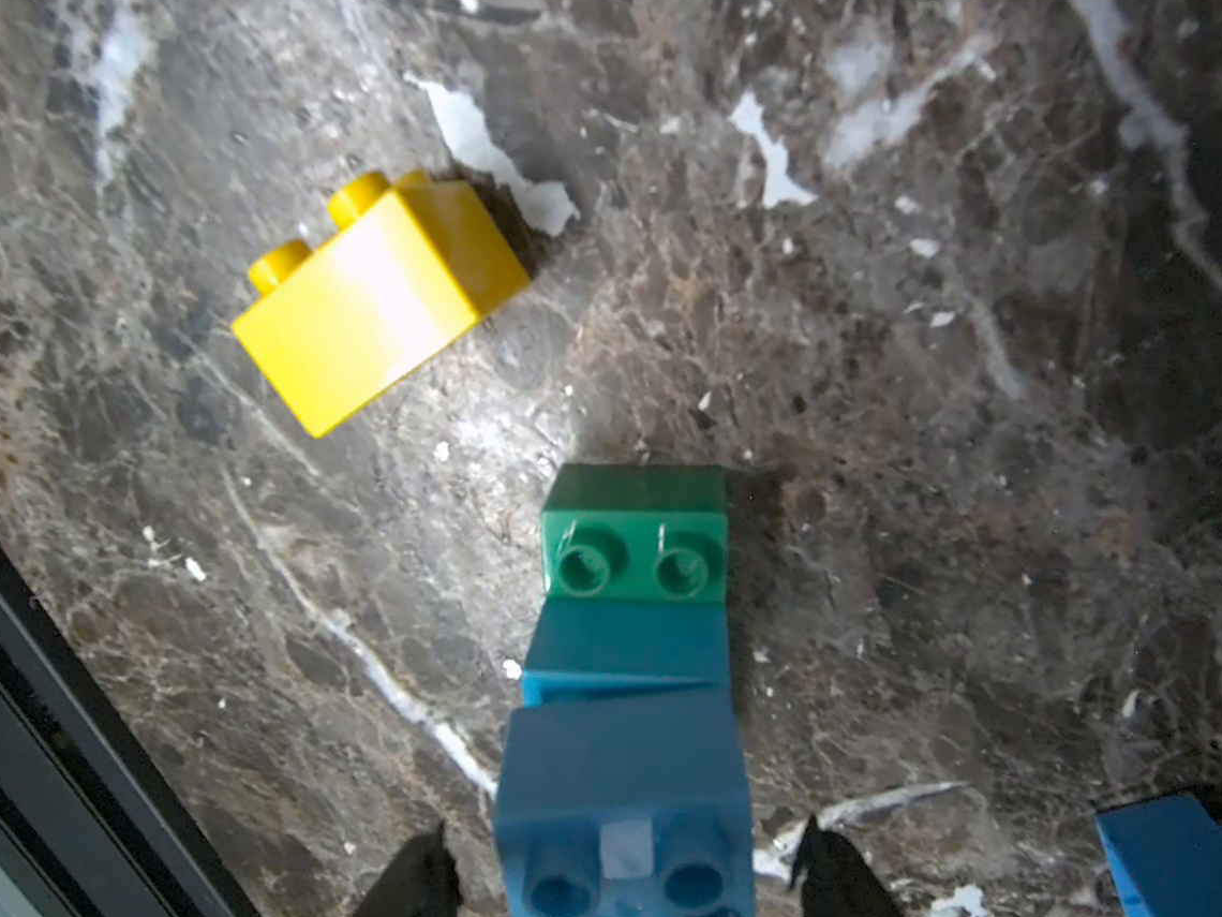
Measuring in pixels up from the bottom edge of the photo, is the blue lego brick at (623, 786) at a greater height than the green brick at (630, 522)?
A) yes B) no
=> B
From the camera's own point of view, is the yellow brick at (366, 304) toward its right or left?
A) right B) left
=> B
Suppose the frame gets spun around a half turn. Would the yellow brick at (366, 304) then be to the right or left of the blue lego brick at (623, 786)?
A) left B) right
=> B
